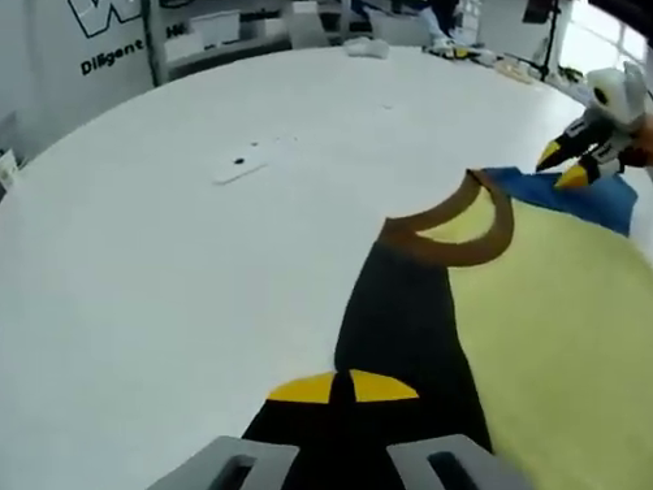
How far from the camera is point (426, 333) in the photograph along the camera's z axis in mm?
130

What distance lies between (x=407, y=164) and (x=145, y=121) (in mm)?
428

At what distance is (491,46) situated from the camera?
315.8cm

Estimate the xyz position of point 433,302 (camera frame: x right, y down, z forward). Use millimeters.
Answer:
(60, 32, 144)

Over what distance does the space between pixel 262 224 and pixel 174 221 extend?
7.4 cm

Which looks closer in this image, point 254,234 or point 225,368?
point 225,368

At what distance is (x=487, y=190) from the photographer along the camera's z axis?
219 millimetres

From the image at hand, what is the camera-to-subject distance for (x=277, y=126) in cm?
30.1

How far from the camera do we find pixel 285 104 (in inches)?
14.02

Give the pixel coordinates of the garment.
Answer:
(567, 352)

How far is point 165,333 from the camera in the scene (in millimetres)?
133

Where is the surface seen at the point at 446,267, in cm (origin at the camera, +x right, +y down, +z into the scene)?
(7.5, 1.4, 16.1)

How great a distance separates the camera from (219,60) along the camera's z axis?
1.77 metres

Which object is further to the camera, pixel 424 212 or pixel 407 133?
pixel 407 133

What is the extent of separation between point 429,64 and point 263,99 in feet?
2.03

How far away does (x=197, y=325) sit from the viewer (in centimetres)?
13.8

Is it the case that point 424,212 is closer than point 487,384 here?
No

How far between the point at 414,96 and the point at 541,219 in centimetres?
31.0

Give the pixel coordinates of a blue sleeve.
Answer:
[575, 191]

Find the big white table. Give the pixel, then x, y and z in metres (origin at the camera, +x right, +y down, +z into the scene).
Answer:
[151, 276], at (-0.118, 0.021, 0.159)

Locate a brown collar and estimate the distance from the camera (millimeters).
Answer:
(450, 224), 187 millimeters
